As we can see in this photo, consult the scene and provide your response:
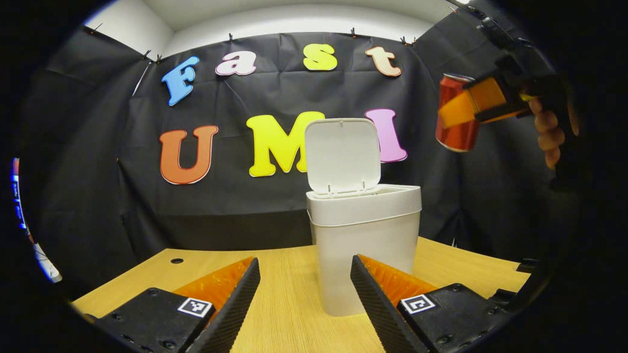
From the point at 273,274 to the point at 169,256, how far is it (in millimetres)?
462

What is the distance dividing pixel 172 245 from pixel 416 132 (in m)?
1.310

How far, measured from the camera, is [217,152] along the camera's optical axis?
0.721 metres

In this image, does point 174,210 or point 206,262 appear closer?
point 206,262

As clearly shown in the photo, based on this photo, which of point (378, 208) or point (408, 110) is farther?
point (408, 110)

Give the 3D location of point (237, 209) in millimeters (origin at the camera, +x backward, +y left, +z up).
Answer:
(-711, 305, -149)

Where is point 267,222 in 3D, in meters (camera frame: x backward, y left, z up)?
(-0.731, 0.186, -0.208)

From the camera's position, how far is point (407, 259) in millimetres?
281

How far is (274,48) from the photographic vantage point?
0.832m

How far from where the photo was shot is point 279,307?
32.2cm

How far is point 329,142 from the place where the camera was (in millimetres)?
456

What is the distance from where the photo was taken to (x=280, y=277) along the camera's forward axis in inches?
18.61

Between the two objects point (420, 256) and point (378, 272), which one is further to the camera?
point (420, 256)

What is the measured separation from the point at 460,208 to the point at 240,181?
1.119m

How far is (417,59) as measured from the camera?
933mm

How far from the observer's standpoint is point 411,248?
0.281 metres

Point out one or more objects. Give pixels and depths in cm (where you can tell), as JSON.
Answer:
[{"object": "open white plastic bin", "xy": [363, 242], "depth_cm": 27.0}, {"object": "wooden table", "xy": [284, 331]}]

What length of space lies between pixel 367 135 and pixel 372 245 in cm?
31.1
